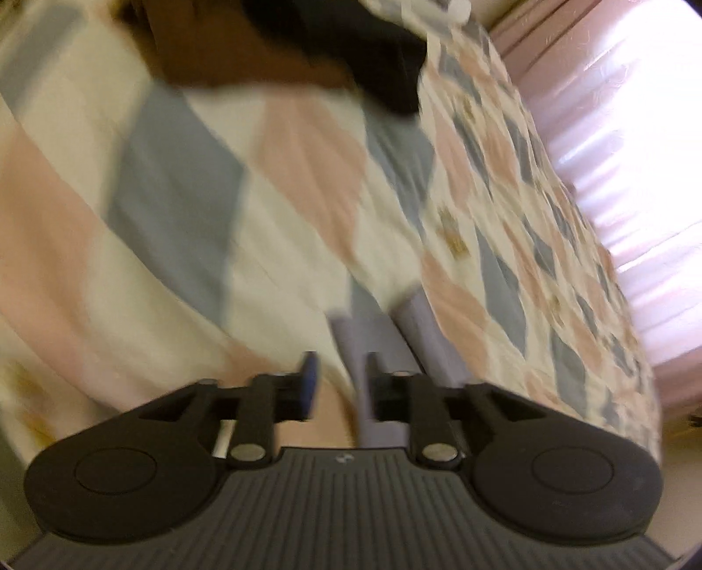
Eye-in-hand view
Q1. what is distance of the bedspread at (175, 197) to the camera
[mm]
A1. 222 mm

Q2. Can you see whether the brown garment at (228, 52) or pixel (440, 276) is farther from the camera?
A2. pixel (440, 276)

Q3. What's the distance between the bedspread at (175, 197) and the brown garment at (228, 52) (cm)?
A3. 13.8 cm

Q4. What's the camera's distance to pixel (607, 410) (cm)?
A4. 56.5 cm

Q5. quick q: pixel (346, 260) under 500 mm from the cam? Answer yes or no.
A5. yes

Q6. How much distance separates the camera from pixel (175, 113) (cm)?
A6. 22.7 cm

